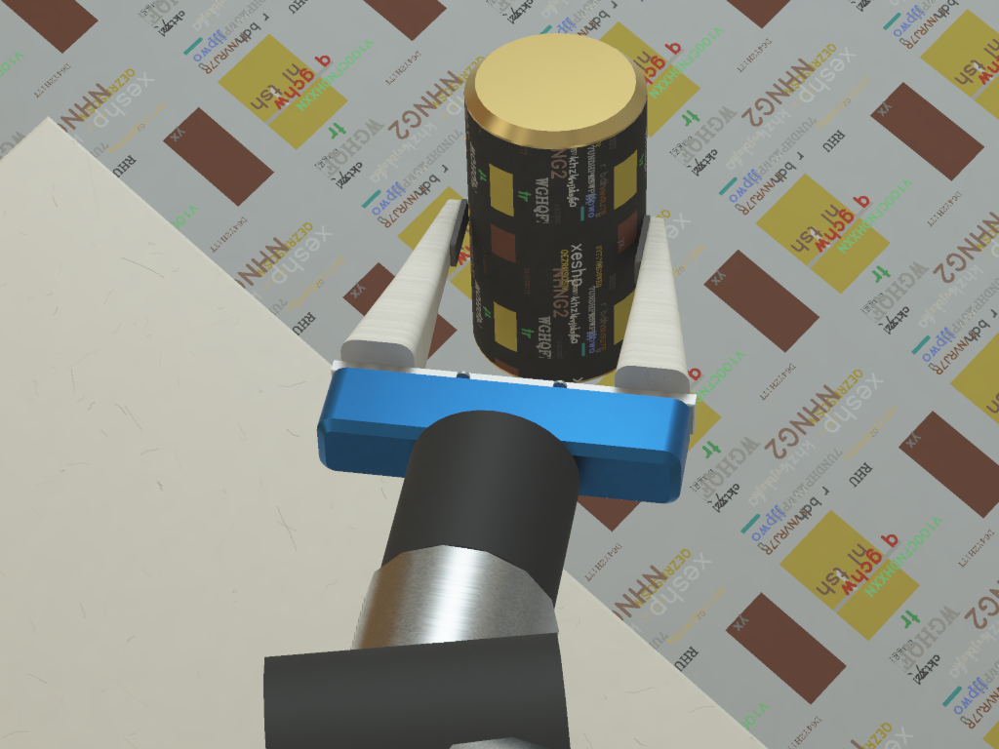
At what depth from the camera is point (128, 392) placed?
4.852 feet

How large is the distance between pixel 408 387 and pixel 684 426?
0.096 meters

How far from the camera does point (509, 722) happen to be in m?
0.972

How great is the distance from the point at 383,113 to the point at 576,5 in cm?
16.3

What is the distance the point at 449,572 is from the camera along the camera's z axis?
1.029m

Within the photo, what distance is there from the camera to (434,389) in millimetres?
1121

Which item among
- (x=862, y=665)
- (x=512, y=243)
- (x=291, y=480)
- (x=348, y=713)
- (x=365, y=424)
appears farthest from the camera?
(x=862, y=665)

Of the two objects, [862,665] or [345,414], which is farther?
[862,665]

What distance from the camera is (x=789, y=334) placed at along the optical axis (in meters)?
2.263

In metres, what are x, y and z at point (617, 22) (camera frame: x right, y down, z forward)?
(0.085, -0.255, 2.354)

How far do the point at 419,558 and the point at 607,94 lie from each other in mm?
212

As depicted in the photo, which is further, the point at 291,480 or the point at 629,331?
the point at 291,480

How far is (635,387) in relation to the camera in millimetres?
1127

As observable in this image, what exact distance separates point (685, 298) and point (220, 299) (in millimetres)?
820

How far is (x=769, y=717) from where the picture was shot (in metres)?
2.162

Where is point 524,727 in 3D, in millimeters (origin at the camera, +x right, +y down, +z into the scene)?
(7, 105, 971)

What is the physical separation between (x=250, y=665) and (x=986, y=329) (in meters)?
0.959

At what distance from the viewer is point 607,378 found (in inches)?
88.67

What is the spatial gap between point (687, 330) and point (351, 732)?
1.313m

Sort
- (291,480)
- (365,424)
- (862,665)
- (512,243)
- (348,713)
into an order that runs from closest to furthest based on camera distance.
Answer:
(348,713) → (365,424) → (512,243) → (291,480) → (862,665)

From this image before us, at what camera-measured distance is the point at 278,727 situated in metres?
0.972

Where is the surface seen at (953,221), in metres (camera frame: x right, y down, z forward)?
(0.320, -0.108, 2.294)

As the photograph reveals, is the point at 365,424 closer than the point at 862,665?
Yes
